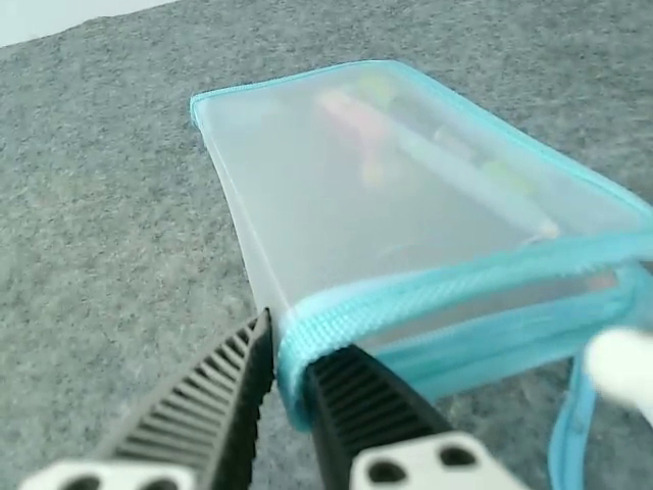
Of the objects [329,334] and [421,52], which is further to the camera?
[421,52]

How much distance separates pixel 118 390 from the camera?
0.629 ft

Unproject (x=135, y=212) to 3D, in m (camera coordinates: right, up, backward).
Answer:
(-0.100, 0.018, -0.244)

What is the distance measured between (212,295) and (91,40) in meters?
0.25

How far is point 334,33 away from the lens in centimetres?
30.3

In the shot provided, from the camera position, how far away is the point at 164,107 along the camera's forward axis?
0.29 m

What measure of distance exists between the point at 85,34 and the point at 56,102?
7.5cm

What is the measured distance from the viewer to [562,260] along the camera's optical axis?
123 mm

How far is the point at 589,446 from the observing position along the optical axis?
0.516 feet

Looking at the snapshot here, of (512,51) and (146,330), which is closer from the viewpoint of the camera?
(146,330)

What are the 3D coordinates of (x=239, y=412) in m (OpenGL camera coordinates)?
(-0.016, -0.032, -0.088)

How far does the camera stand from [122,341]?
0.20 m

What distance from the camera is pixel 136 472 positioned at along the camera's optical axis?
7.1cm

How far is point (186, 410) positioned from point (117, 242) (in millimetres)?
170

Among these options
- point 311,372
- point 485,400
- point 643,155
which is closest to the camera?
point 311,372

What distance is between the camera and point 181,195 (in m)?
0.25

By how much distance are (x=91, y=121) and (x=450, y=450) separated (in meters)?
0.29

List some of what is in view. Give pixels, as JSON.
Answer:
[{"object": "pouch", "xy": [409, 204]}]
